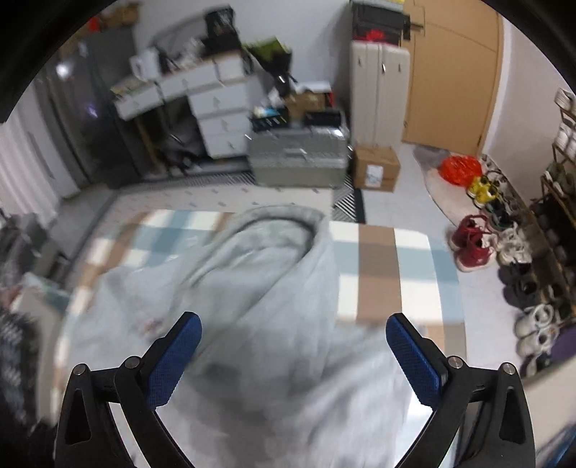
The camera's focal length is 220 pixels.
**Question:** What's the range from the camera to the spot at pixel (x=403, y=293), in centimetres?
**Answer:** Approximately 27.4 centimetres.

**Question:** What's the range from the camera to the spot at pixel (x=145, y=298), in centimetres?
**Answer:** Approximately 28.1 centimetres.

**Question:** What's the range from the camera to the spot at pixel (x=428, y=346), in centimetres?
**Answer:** Approximately 7.3 centimetres.

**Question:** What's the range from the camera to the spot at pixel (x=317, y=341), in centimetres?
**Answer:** Approximately 20.7 centimetres.

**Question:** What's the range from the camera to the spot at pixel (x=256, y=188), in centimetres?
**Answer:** Approximately 113.6 centimetres.

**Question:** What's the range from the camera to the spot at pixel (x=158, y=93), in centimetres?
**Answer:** Approximately 83.1 centimetres.

